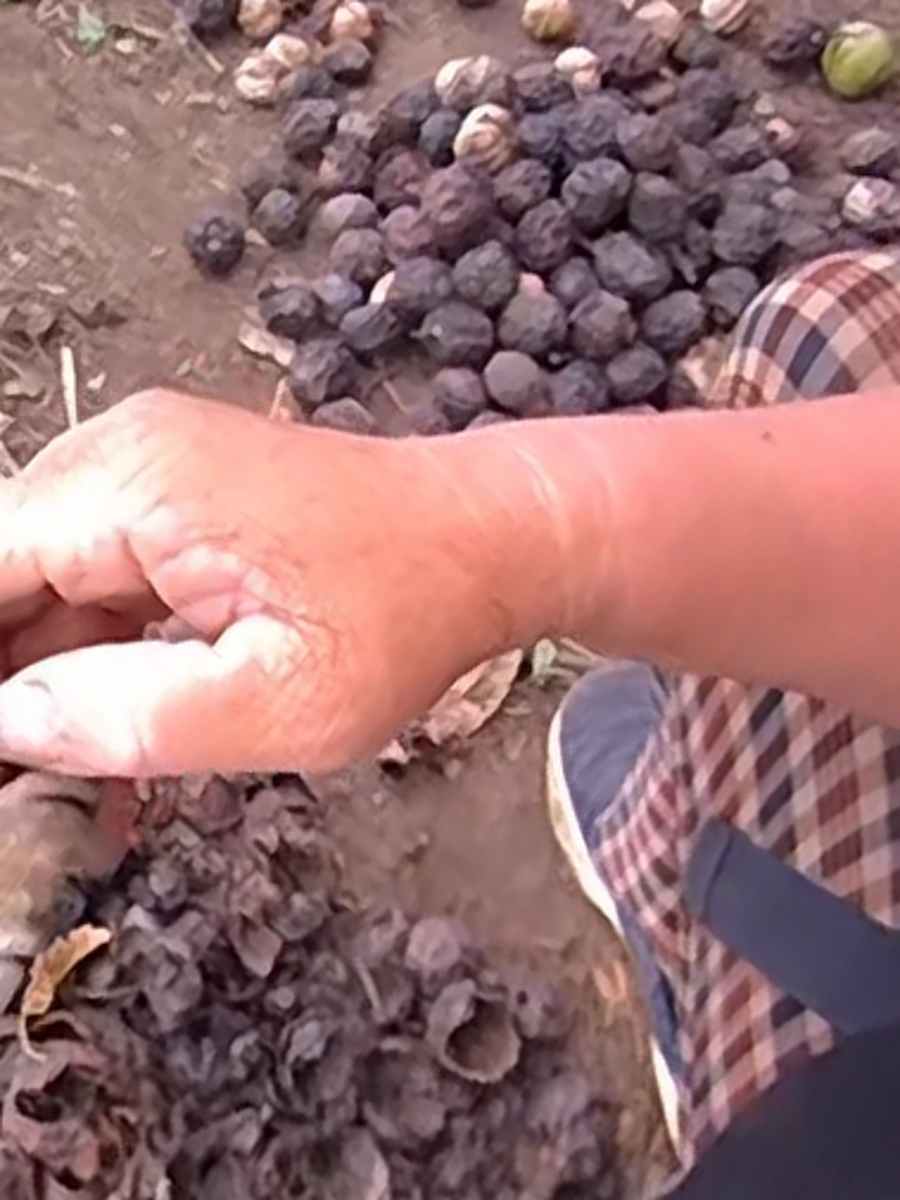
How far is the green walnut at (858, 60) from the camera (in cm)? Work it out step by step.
Endpoints: (858, 20), (858, 100)
Actual span: about 5.7 cm
Apparent span = 100 - 20 = 80 px
Focal length: about 1400 px
Distance = focal length * actual span / apparent span = 1400 * 5.7 / 80 = 99.8 cm
